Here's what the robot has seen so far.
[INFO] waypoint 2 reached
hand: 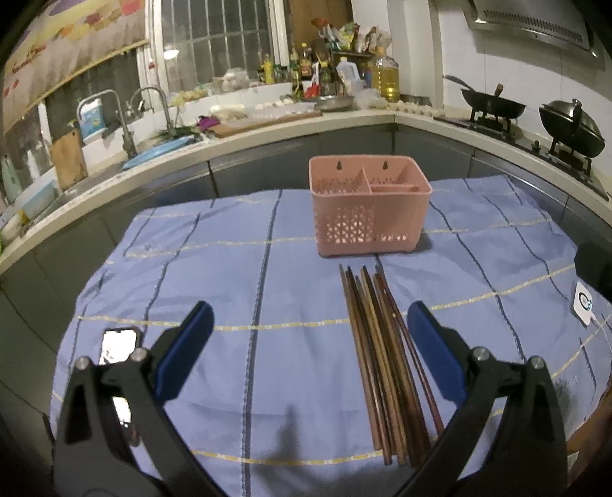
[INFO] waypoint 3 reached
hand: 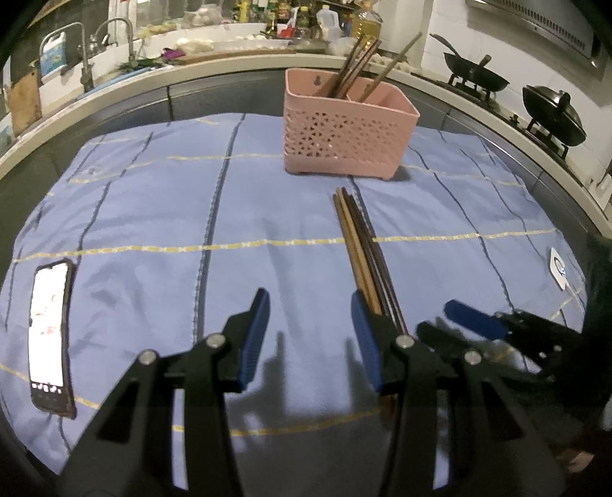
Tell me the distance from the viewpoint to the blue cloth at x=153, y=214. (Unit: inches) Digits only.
8.4

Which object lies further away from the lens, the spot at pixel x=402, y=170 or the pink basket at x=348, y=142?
spot at pixel x=402, y=170

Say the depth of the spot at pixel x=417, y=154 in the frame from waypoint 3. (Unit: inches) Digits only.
15.5

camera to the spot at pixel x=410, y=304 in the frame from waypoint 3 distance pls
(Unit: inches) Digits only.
7.7

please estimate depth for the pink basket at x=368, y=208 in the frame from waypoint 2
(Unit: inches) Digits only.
11.5

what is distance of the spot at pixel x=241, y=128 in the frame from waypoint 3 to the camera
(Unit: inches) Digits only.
14.2

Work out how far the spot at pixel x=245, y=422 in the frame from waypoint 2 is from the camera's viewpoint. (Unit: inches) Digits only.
6.8

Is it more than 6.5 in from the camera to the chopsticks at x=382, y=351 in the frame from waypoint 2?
Yes.

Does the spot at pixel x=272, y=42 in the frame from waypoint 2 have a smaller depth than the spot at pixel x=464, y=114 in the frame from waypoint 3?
No.

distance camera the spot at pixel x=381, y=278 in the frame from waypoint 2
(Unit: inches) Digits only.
11.9

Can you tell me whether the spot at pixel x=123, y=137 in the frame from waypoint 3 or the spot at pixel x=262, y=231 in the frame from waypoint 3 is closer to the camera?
spot at pixel x=262, y=231 in the frame from waypoint 3

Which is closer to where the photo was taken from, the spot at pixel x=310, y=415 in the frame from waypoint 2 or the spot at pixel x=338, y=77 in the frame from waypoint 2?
spot at pixel x=310, y=415 in the frame from waypoint 2

